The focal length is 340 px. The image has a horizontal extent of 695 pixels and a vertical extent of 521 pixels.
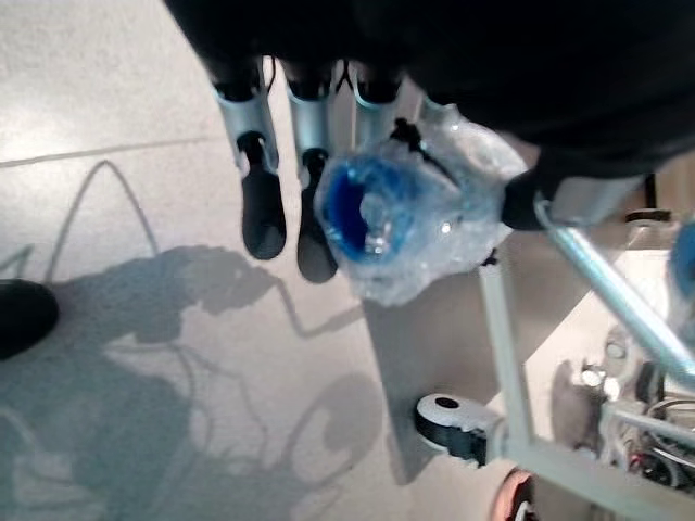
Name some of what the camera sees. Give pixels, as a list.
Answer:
- black-and-white castor (450, 423)
- crank handle grip (413, 211)

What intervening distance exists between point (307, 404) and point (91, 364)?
0.28 m

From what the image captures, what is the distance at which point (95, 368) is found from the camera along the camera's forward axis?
0.38m

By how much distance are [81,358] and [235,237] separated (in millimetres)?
219

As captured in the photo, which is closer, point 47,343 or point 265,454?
point 47,343

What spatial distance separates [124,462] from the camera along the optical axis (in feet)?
1.27

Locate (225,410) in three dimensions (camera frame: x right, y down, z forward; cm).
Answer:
(-17.2, 17.5, 45.4)

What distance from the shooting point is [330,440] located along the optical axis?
1.795ft

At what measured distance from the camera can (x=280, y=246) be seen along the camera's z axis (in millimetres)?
158

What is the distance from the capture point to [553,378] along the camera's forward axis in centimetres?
108.5

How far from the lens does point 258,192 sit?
14.0 centimetres

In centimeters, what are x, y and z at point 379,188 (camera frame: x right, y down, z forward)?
(0.8, -2.9, 10.8)

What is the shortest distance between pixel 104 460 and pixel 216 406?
0.404 feet

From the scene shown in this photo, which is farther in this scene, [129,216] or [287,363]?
[287,363]

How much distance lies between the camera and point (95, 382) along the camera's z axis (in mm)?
377

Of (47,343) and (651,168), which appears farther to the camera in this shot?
(47,343)

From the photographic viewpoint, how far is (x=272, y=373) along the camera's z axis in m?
0.49

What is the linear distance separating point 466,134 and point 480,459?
0.56m
